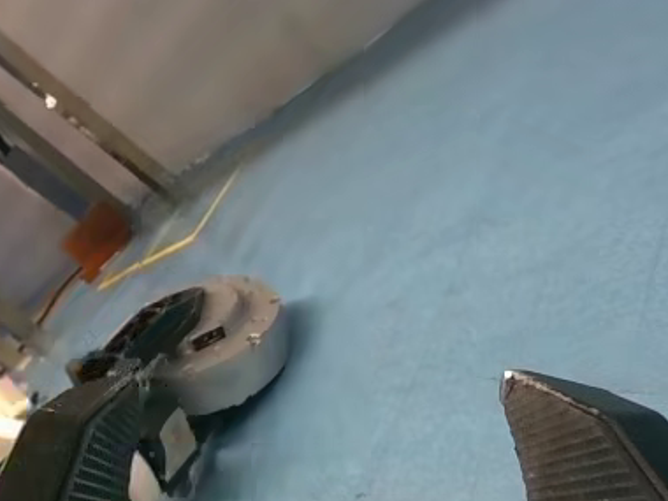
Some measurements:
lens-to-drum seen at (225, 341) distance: 32.8 centimetres
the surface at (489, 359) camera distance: 24.9 centimetres
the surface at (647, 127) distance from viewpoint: 27.2 centimetres
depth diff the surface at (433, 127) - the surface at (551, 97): 8.5 centimetres
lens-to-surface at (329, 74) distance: 72.2 centimetres
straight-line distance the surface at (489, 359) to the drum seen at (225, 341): 13.2 centimetres
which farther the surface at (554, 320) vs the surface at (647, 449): The surface at (554, 320)
